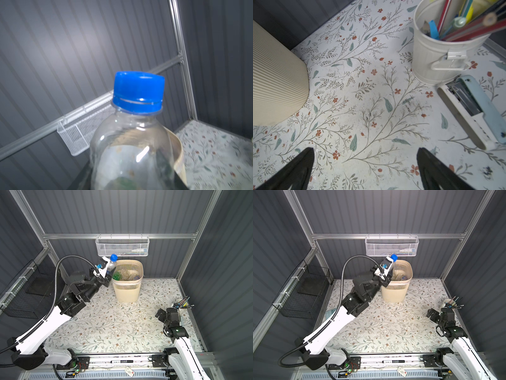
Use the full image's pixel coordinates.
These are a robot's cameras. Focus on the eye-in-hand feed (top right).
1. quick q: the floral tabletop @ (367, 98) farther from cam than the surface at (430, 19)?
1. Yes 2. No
1.
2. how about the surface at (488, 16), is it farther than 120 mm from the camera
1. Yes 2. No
2.
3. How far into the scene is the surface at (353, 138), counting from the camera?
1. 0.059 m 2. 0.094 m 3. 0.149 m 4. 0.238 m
4.
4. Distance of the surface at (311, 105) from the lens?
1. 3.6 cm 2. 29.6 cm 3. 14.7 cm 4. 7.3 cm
2.
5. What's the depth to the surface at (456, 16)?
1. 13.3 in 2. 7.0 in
2.
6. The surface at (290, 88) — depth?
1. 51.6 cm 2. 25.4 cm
2.
